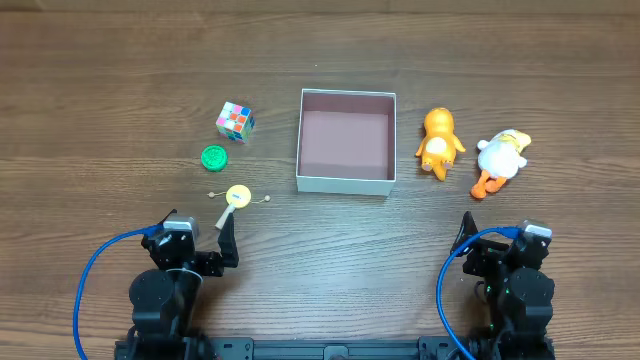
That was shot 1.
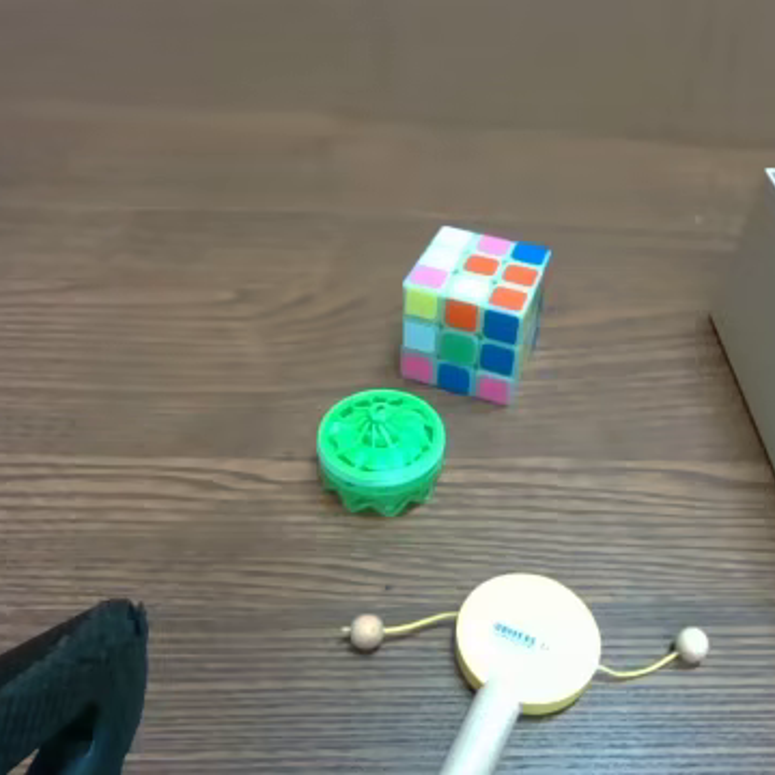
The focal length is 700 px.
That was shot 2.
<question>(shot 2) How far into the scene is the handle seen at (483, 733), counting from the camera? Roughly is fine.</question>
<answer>approx. 21 centimetres</answer>
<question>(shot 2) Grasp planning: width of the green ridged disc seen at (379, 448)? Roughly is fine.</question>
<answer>approx. 5 centimetres</answer>
